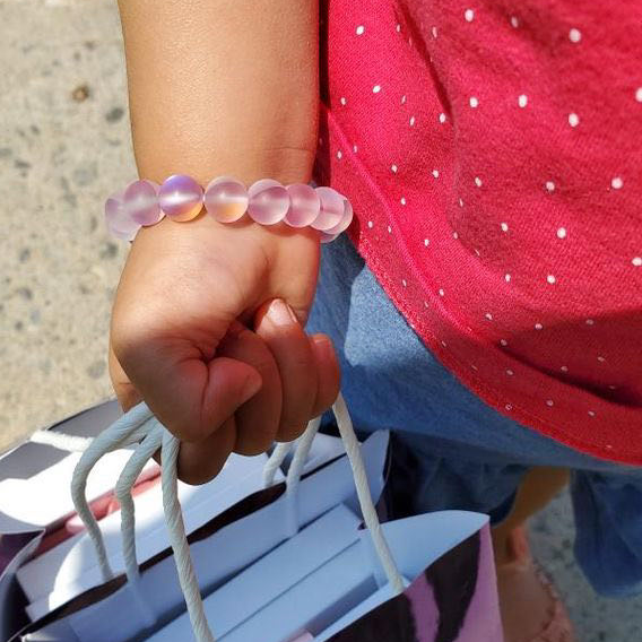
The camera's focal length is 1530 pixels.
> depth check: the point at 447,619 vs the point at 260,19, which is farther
the point at 447,619
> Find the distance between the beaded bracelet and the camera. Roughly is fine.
38 cm
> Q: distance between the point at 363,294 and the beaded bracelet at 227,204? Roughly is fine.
7 cm
